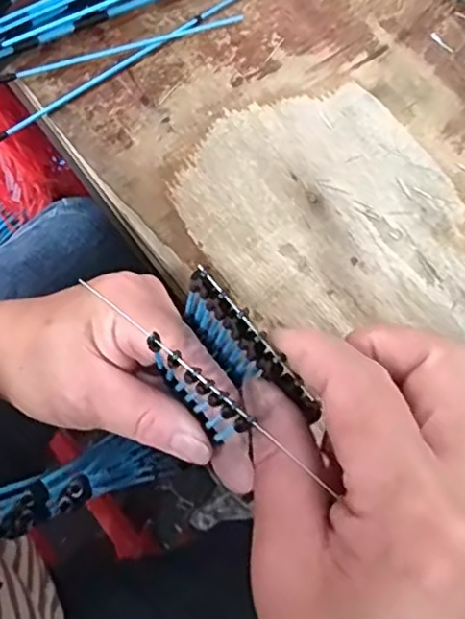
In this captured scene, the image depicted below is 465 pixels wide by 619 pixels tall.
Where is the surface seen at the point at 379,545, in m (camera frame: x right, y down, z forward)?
(0.032, 0.051, 0.159)

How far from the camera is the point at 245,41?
1.125ft

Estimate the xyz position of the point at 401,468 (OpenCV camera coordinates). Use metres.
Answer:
(0.038, 0.035, 0.162)

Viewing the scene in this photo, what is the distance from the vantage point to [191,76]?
1.095 ft

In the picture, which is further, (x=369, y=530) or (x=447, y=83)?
(x=447, y=83)

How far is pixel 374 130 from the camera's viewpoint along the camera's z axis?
0.35m

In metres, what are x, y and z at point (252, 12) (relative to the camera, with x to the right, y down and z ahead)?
(0.012, -0.178, 0.345)

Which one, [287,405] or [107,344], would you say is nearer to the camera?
[287,405]

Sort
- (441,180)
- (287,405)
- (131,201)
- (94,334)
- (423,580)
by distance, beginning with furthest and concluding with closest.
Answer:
(441,180) > (131,201) > (94,334) > (287,405) > (423,580)

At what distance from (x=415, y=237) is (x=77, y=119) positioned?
0.20m

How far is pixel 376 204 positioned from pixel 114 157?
14.5cm

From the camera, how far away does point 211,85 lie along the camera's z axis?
0.34m

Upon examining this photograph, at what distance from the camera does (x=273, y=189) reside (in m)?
0.34

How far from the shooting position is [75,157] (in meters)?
0.32

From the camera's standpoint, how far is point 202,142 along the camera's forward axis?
33.1 centimetres

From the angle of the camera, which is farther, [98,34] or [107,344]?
[98,34]

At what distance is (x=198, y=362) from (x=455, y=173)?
207mm

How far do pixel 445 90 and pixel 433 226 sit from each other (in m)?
0.08

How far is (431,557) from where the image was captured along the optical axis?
0.507 feet

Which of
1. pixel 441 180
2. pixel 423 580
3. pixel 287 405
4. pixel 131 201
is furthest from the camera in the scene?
pixel 441 180

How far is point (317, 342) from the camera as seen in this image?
187 mm

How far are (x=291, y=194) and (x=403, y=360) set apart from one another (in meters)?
0.17

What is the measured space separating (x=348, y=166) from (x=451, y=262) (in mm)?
73
